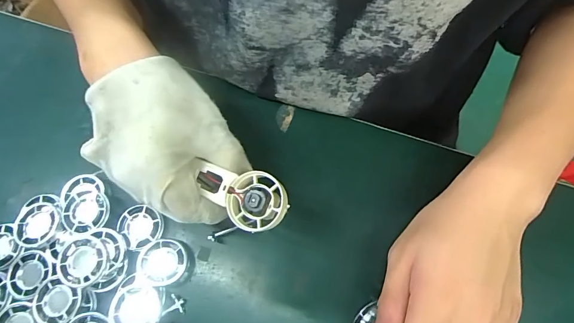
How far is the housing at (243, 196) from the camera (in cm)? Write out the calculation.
Edge pixels: (199, 189), (290, 207)
True span: about 6.2 cm
Span in the image = sqrt((290 - 199)^2 + (207 - 189)^2) = 93 px
Focal length: about 360 px
Distance = focal length * true span / span in the image = 360 * 6.2 / 93 = 24.0 cm
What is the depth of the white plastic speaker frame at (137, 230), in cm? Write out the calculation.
Edge pixels: (125, 239), (162, 216)
True span: about 3.7 cm
Span in the image = sqrt((162 - 125)^2 + (239 - 216)^2) = 44 px
Distance = focal length * true span / span in the image = 360 * 3.7 / 44 = 30.3 cm
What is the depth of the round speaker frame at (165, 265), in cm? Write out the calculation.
Edge pixels: (136, 262), (188, 262)
True span: about 4.3 cm
Span in the image = 188 - 136 = 52 px
Distance = focal length * true span / span in the image = 360 * 4.3 / 52 = 29.8 cm
